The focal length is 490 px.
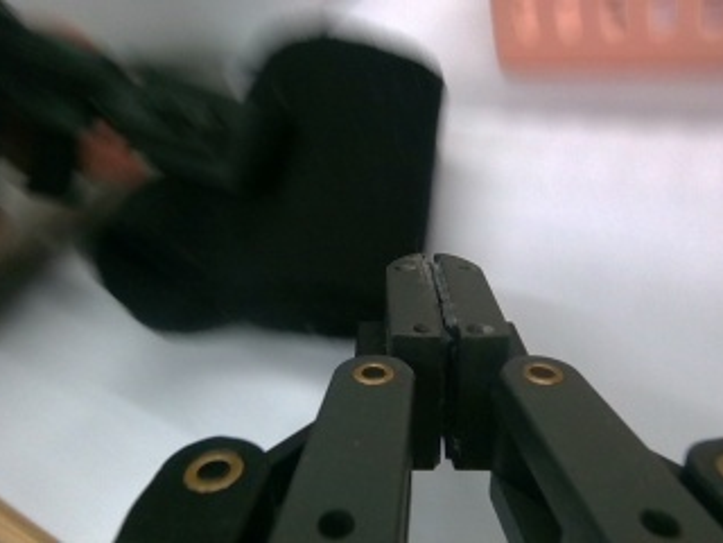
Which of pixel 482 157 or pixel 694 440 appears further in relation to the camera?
pixel 482 157

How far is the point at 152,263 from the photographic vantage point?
0.136 metres

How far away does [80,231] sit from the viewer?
0.203m

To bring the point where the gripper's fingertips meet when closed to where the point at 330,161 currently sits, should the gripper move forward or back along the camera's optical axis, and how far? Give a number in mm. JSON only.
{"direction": "forward", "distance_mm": 19}

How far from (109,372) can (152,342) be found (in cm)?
1.4

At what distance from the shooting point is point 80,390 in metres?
0.149

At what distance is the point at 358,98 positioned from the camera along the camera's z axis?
134 mm

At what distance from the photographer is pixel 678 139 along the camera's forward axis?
0.144m

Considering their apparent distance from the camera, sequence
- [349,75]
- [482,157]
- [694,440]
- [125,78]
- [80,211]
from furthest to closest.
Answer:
1. [80,211]
2. [482,157]
3. [349,75]
4. [125,78]
5. [694,440]

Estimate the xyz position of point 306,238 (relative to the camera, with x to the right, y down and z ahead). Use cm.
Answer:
(-1.3, -0.8, 11.5)

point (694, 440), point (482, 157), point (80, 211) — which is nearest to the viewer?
point (694, 440)

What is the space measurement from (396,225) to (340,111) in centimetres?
4.1

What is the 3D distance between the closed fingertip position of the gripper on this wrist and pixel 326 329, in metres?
0.030

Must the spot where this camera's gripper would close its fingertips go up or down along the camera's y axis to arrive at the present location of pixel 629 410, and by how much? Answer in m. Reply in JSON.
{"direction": "down", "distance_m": 0.023}

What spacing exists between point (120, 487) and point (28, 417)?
46mm

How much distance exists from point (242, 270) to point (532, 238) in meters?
0.079

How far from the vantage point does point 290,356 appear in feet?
0.442

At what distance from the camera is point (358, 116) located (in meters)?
0.133

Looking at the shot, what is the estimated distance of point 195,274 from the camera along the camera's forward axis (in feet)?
0.436

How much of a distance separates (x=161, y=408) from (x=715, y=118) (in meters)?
0.185

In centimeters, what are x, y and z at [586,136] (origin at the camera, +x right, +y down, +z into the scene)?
(7.4, -4.4, 15.6)

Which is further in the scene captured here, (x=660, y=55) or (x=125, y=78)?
(x=660, y=55)

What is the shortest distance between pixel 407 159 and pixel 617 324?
0.213 ft

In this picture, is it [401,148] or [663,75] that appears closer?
[401,148]

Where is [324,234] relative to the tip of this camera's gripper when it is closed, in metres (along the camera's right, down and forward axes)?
(-0.024, -0.015, 0.001)

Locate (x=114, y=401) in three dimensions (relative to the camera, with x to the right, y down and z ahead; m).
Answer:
(-0.070, 0.037, 0.143)

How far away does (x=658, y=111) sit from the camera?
154 millimetres
